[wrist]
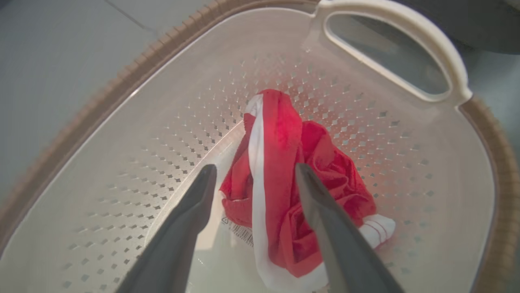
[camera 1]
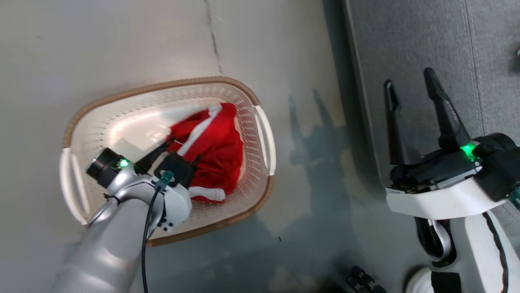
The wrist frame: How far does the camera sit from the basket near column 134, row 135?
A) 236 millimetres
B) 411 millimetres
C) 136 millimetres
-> C
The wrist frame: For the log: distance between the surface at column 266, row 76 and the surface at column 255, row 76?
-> 10 millimetres.
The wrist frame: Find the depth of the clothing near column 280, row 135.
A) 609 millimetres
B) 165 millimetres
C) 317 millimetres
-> B
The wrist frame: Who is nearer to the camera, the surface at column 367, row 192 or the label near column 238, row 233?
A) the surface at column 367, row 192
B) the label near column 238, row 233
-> A
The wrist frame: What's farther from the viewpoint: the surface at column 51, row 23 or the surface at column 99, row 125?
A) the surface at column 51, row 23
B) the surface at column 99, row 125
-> A
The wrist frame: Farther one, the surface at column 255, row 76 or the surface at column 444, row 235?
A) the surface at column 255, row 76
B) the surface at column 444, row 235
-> A
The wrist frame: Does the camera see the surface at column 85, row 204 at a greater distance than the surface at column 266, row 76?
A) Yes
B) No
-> B
